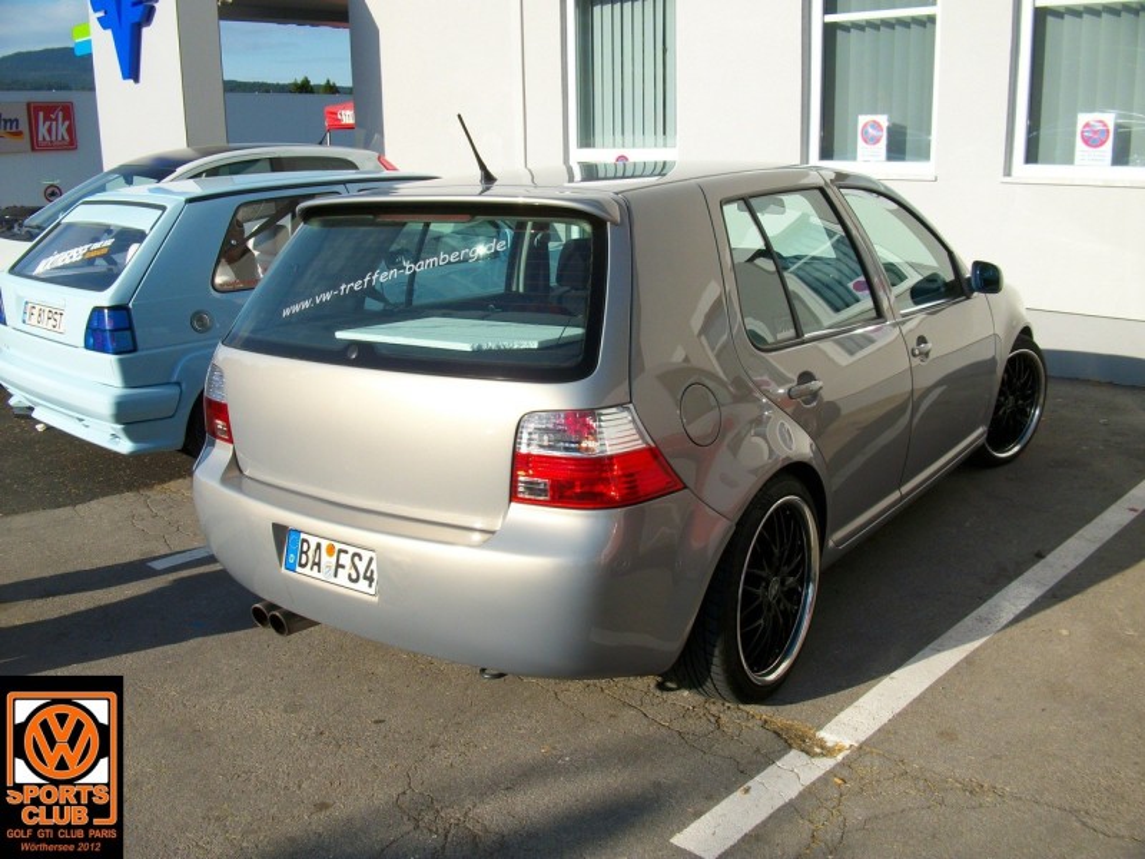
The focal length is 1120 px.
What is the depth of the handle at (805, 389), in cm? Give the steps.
Opposite edges: (787, 395), (823, 386)
Actual size: about 9.7 cm
Size in the image = sqrt((823 - 787)^2 + (395 - 386)^2) = 37 px
Depth = focal length * actual size / size in the image = 1120 * 9.7 / 37 = 293.6 cm
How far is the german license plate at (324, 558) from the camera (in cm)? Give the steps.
Opposite edges: (283, 549), (378, 575)
Actual size: about 25.0 cm
Size in the image = sqrt((378 - 283)^2 + (575 - 549)^2) = 98 px
Depth = focal length * actual size / size in the image = 1120 * 25.0 / 98 = 285.7 cm
